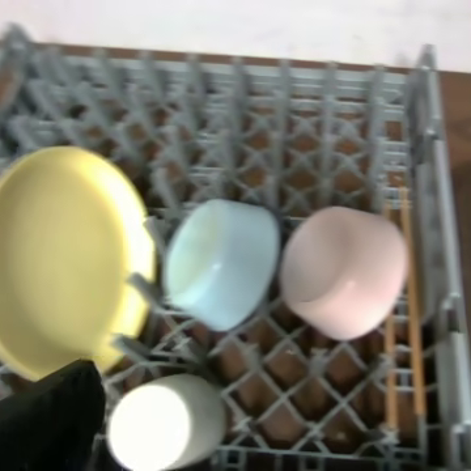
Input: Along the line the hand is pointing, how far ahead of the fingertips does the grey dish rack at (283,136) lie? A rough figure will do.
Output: 45 cm
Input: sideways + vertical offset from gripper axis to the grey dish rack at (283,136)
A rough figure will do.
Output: left by 1 cm, down by 5 cm
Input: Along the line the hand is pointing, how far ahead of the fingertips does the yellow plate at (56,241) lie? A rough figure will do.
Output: 23 cm
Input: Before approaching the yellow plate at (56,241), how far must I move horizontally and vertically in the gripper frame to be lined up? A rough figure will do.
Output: left by 19 cm, down by 8 cm
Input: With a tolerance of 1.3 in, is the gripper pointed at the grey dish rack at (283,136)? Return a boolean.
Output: false
